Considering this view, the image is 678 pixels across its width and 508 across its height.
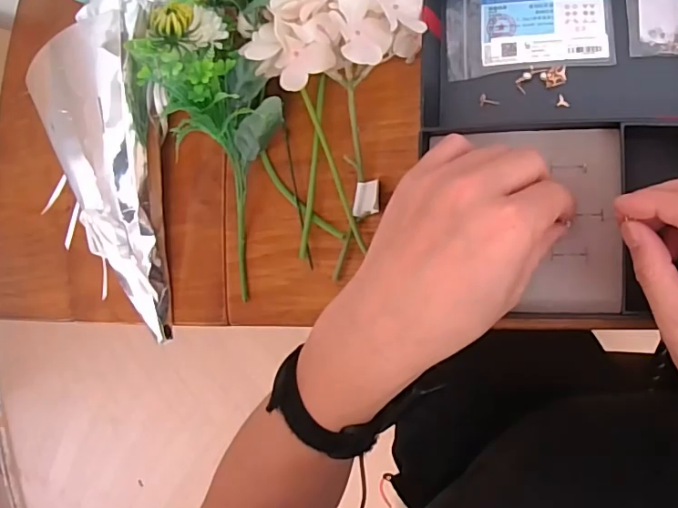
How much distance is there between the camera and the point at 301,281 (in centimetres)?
45.0

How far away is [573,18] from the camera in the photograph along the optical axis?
0.347 m

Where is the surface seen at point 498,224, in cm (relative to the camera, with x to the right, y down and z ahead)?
(7.3, -1.4, 25.4)

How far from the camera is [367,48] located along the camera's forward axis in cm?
33.4

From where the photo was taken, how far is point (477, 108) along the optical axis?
0.380 m

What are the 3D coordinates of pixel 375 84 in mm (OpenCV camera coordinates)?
(22, -127, 411)

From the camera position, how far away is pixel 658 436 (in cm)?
32.6

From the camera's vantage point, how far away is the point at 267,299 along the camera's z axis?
1.530 ft

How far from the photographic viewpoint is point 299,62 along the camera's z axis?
0.350m

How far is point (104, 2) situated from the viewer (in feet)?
1.417

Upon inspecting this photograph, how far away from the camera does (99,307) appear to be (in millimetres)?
569

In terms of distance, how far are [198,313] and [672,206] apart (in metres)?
0.401

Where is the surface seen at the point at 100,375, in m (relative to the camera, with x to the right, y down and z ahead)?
(-0.748, 0.337, 1.579)
